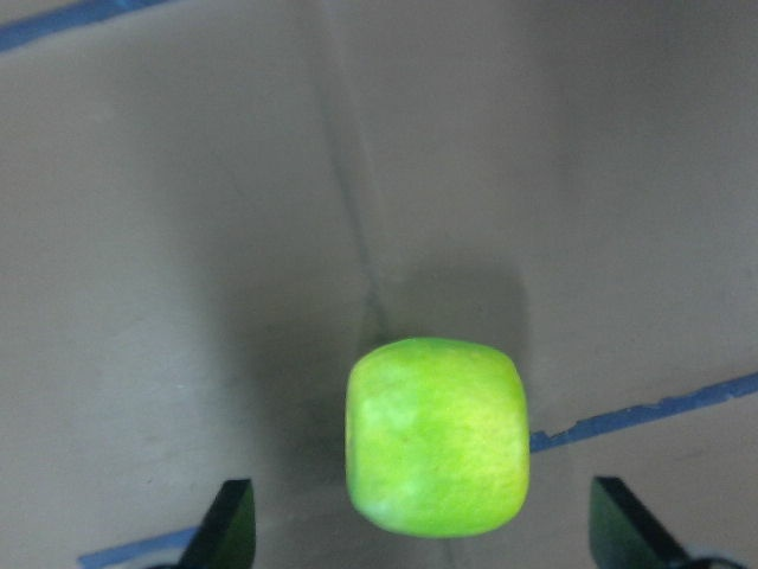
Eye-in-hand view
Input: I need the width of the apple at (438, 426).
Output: Roughly 69mm
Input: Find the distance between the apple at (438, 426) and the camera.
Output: Roughly 199mm
